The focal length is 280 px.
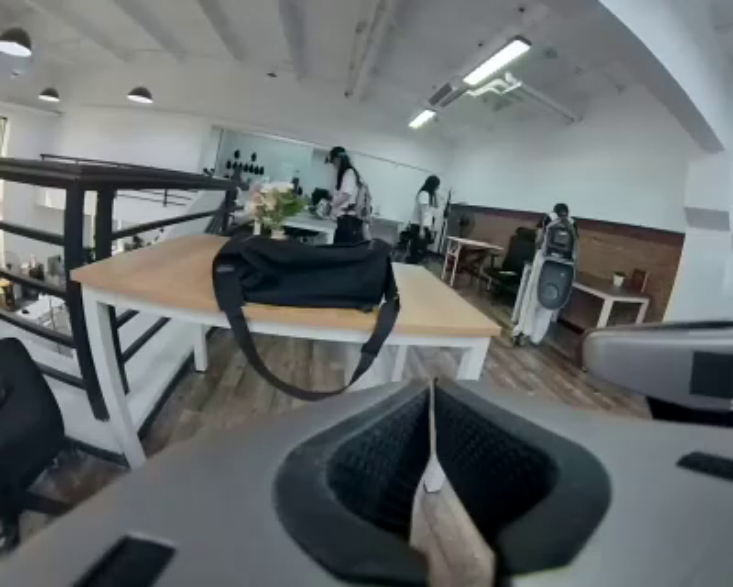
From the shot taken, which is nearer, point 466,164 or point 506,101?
point 506,101

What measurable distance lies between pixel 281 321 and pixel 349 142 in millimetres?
5851

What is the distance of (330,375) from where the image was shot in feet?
5.62

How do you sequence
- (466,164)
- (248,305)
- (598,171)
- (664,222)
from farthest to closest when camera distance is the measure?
(466,164), (598,171), (664,222), (248,305)

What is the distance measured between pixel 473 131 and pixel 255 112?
471.4 cm

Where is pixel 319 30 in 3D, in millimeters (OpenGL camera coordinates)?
(-966, 4072, -3260)

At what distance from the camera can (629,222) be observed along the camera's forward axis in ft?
6.74

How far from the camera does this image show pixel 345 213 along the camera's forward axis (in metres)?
2.90

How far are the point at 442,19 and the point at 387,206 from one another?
153.67 inches

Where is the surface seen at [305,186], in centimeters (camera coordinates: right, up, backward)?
(-140.8, 230.6, -582.5)

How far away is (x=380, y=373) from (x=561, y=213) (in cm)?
243.5

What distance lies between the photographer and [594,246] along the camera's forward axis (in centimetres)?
252.0

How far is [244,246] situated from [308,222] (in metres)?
2.20

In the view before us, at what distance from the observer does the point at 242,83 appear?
474.9cm

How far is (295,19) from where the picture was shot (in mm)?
3056

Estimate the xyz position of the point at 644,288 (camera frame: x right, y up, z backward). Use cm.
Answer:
(273.7, -7.2, -193.2)

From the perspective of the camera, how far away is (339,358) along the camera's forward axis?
189.0cm

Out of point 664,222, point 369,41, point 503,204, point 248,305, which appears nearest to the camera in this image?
point 248,305

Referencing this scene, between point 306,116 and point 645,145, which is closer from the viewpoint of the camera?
point 645,145

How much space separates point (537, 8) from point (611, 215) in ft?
8.01

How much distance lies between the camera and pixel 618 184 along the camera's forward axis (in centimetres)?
212.3

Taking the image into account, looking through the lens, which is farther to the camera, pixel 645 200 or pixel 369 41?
pixel 369 41

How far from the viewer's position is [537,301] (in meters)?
2.23
